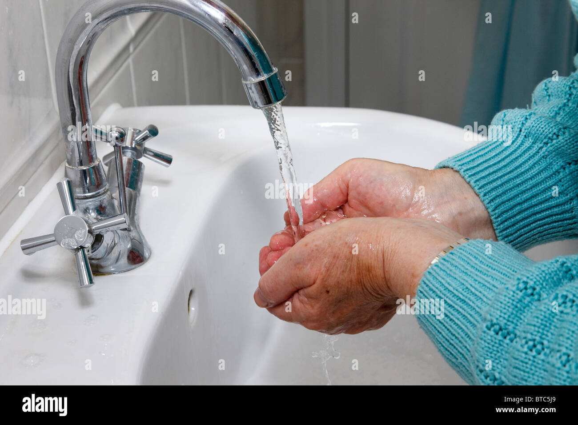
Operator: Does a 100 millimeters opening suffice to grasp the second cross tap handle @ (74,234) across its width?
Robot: Yes
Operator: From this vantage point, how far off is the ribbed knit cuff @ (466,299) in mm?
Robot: 542
